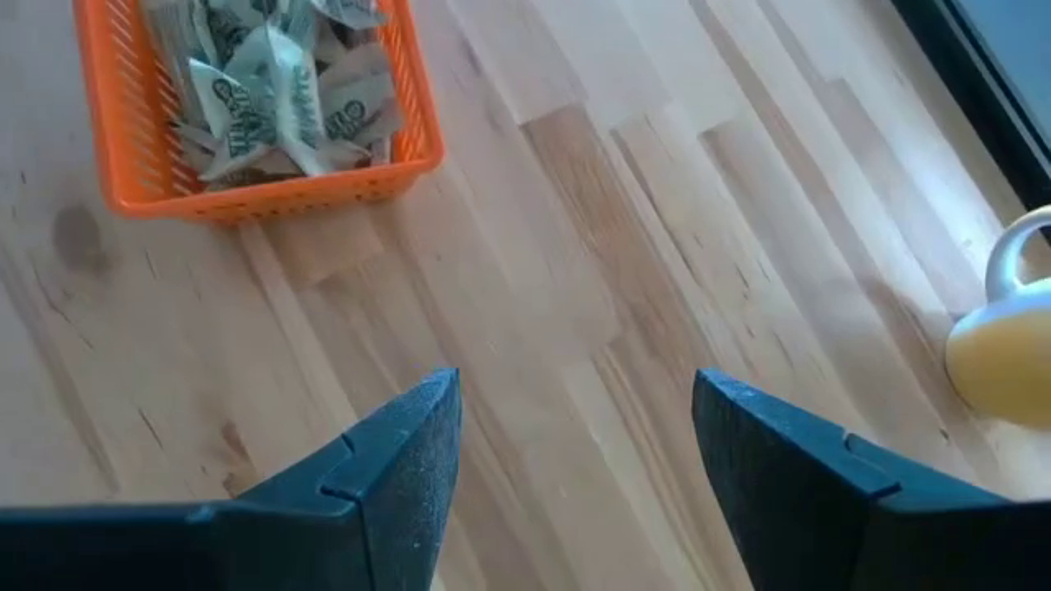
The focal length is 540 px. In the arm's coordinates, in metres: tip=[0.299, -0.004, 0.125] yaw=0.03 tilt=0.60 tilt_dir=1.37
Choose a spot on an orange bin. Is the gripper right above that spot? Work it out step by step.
Orange bin: at (151, 186)
Spot straight below the gripper: (507, 405)
Error right in the image ≈ -0.140 m
Error up in the image ≈ 0.078 m
Image right, in the arm's axes = (cos(yaw), sin(yaw)) = (cos(0.03), sin(0.03)) = (1.000, 0.030)
Image up, in the arm's axes = (-sin(yaw), cos(yaw)) = (-0.030, 1.000)
Move = error right × image right + error up × image up = -0.140 × (1.000, 0.030) + 0.078 × (-0.030, 1.000) = (-0.142, 0.074) m
Target = tip + move = (0.299, -0.004) + (-0.142, 0.074) = (0.157, 0.070) m
Distance to move = √((-0.142)² + 0.074²) = 0.160 m
Lined up (within 0.02 m)? 0.160 ≥ 0.02, so no
